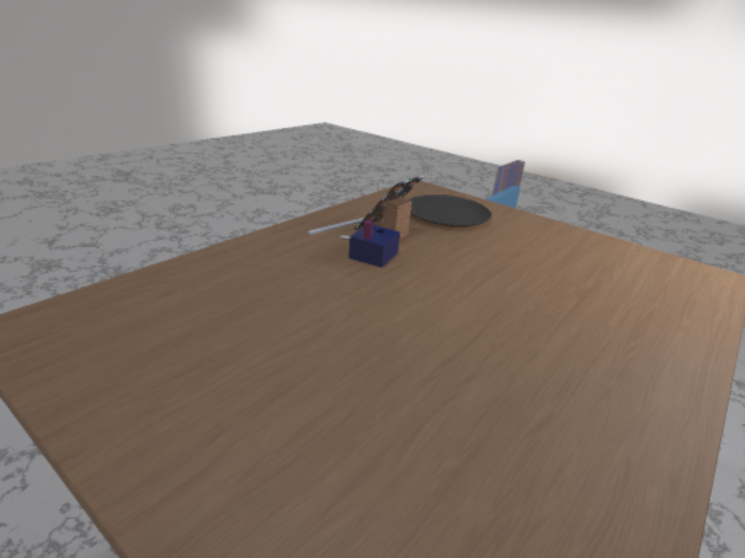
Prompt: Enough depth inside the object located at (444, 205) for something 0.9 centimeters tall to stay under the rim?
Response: Yes.

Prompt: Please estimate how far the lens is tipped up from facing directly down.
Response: 61 deg.

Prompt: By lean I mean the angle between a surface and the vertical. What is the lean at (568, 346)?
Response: 90 deg.

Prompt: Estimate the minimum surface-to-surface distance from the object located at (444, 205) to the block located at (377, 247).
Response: 20.9 centimeters.

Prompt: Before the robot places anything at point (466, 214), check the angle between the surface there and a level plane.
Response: 2 deg.

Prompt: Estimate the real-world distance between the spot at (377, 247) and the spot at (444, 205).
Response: 50.4 centimeters.

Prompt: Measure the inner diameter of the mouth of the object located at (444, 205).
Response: 25.6 centimeters.

